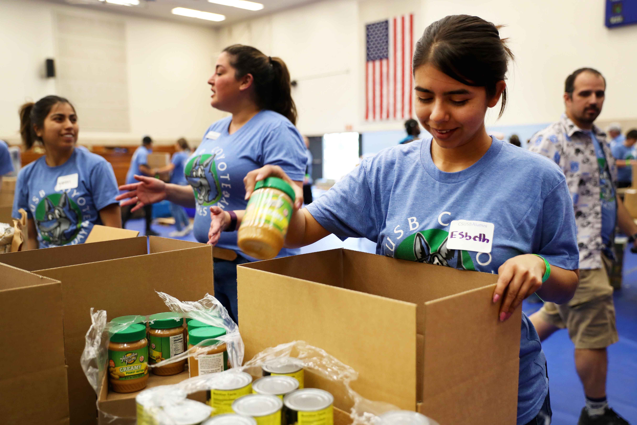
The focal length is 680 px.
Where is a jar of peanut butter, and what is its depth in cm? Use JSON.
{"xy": [266, 218], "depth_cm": 105.6}
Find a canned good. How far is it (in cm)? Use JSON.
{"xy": [228, 390], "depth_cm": 96.6}
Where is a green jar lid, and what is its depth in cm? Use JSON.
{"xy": [276, 185], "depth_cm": 110.4}
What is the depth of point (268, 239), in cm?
104.7
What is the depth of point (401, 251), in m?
1.30
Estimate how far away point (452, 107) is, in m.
1.27
